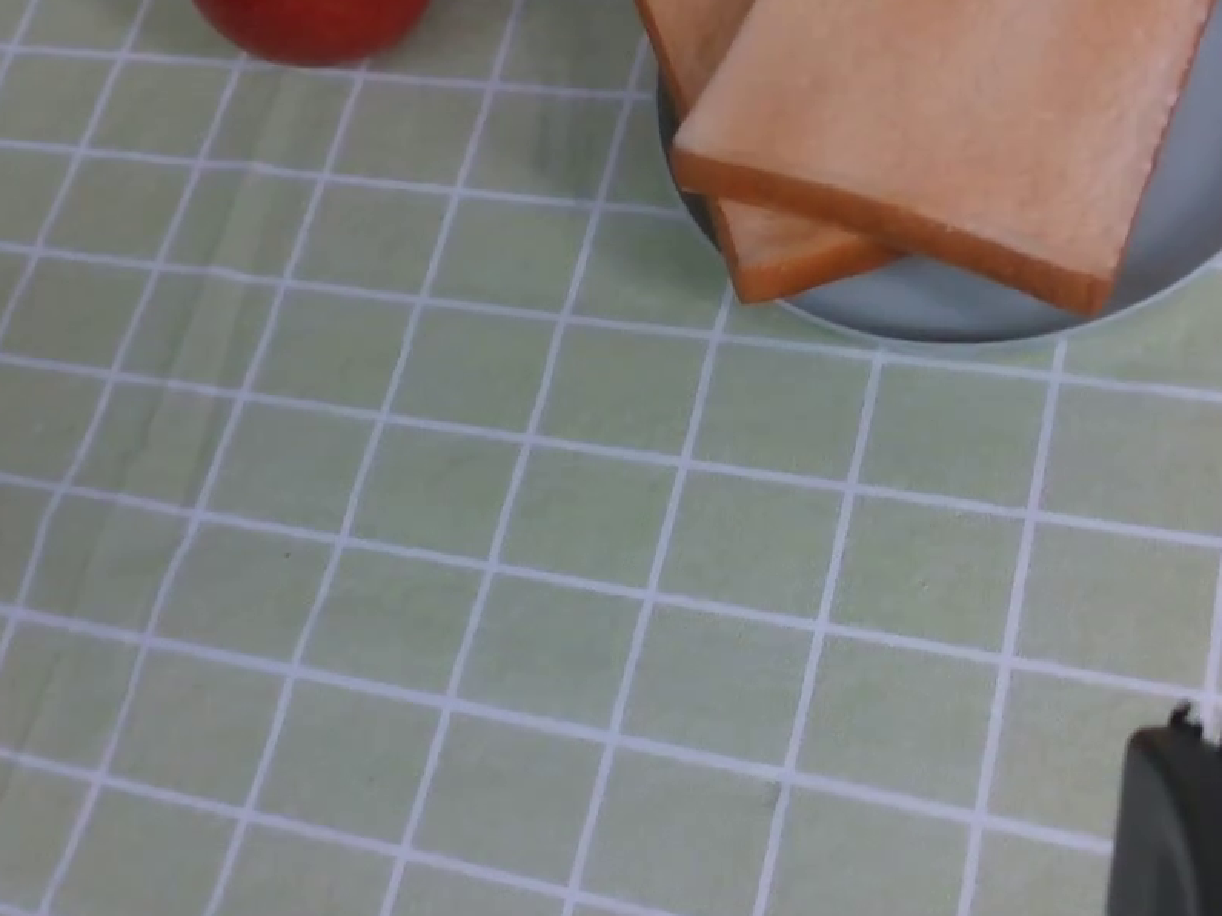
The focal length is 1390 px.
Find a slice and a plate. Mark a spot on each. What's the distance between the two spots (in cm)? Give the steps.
Slice: pixel (932, 109), depth ≈ 36.8 cm
Plate: pixel (918, 302), depth ≈ 39.5 cm
Gap across the image ≈ 4.7 cm
Depth gap = 39.5 - 36.8 = 2.7 cm
Total distance = √(gap across the image² + depth gap²) = √(4.7² + 2.7²) = 5.4 cm
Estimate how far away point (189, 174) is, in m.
0.48
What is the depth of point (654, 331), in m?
0.41
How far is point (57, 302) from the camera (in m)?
0.47
